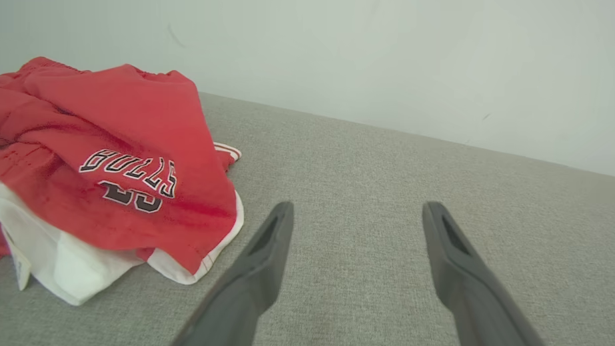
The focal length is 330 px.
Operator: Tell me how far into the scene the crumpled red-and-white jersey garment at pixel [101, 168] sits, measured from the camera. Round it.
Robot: 21 cm
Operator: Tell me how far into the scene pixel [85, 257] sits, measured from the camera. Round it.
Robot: 19 cm
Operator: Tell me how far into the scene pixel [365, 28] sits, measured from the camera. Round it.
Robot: 52 cm
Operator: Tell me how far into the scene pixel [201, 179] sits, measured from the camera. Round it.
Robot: 21 cm
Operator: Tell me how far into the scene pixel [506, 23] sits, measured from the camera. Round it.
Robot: 49 cm
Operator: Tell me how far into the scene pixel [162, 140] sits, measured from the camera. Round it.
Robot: 22 cm
